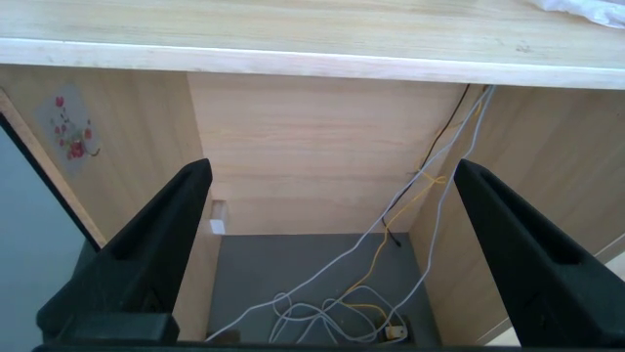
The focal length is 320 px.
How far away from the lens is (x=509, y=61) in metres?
0.26

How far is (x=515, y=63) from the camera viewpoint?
26.1 cm

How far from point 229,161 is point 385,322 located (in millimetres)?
687

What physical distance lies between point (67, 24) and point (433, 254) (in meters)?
1.05

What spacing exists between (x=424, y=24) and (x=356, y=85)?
497 millimetres

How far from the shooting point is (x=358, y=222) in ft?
3.83

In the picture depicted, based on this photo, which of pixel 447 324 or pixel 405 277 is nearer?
pixel 447 324

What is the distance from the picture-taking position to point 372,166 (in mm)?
960

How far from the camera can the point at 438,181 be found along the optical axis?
39.24 inches

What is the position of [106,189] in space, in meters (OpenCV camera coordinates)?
(-0.291, 0.003, 0.460)

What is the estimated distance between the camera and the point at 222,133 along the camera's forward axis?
813 millimetres

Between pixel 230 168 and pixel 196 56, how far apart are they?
679 mm

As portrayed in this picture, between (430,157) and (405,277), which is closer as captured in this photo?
(430,157)

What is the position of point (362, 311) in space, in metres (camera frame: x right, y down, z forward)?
(0.168, 0.399, 1.037)

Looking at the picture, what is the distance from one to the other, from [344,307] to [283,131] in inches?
23.42

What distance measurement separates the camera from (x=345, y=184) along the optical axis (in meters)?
1.01

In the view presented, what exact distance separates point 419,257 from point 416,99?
595 millimetres

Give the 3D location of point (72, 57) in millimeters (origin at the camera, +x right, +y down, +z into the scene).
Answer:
(-180, -99, 242)

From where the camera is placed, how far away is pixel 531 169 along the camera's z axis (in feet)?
2.17

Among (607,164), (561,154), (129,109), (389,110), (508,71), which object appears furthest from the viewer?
(389,110)

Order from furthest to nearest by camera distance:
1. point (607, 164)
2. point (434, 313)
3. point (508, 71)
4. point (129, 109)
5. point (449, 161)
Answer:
1. point (434, 313)
2. point (449, 161)
3. point (607, 164)
4. point (129, 109)
5. point (508, 71)

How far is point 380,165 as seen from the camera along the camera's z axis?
960mm

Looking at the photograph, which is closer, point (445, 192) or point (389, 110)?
point (389, 110)
